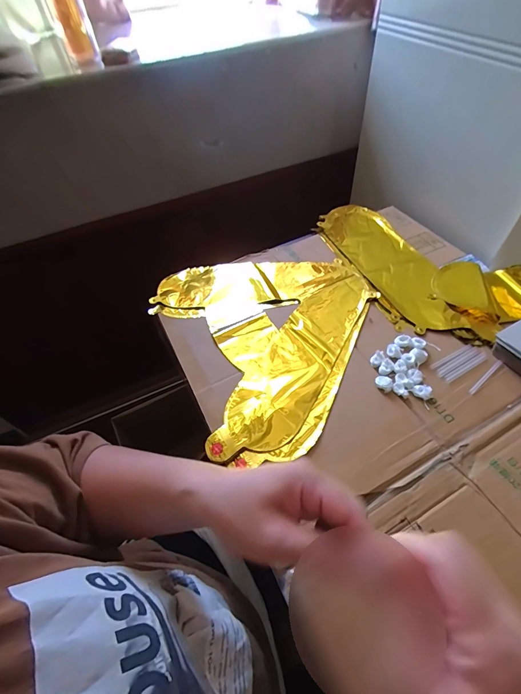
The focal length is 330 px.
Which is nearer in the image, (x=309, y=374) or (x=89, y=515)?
(x=89, y=515)

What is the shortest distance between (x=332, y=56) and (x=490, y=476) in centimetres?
101.4

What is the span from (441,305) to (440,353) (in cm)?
10.3

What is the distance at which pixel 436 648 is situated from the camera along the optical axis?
147 mm

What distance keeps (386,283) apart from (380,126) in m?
0.55

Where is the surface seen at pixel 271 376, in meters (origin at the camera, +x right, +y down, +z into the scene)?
(0.017, 0.045, 0.495)

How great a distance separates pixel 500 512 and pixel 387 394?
6.89 inches

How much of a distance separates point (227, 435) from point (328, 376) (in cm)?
16.9

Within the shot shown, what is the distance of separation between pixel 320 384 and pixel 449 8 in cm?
201.8

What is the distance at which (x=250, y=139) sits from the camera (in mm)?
944

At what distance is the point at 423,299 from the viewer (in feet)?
1.86

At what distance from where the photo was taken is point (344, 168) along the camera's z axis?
1.03 m

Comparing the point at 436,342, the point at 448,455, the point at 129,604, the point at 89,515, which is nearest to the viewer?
the point at 129,604

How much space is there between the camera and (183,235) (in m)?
1.01

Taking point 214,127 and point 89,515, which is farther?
point 214,127

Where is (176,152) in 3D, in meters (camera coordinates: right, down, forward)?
(-0.216, -0.498, 0.848)

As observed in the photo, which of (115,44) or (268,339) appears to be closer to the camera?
(268,339)

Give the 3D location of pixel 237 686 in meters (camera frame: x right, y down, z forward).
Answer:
(-0.022, 0.326, 0.318)

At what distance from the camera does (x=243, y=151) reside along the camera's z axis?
96.5 centimetres

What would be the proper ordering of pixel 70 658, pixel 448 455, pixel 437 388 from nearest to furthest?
pixel 70 658, pixel 448 455, pixel 437 388

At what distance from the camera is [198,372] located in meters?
0.51

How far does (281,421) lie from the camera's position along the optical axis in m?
0.44

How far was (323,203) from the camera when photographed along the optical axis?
1.09 m
